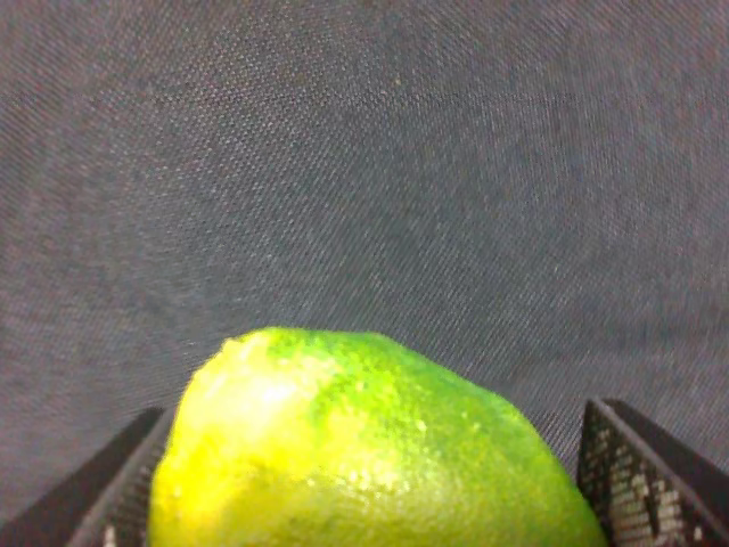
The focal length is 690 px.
Distance, the spot at pixel (691, 234) to the spot at pixel (322, 78)? Report lengths in cm. 14.0
I need the actual distance from the spot at pixel (616, 100) to the spot at pixel (5, 245), not the on-screen one. Report lengths in cm. 20.9
Not the pixel distance, the real one: how far is the spot at pixel (516, 199) from the spot at pixel (324, 247)? Report lengths in cm. 6.9
If I'm looking through this camera, how far away is the spot at pixel (322, 78)? Report lengths in cm. 23.0
Depth reading at the spot at pixel (324, 247)? Report lengths in cm. 23.8
Give me the depth of the spot at pixel (516, 199). Report lengths in cm. 24.1
Taking 10 cm as the threshold, is the spot at pixel (691, 234) beyond it from the camera? Yes
Camera-to-spot at pixel (5, 245) range? Report lengths in cm. 22.9
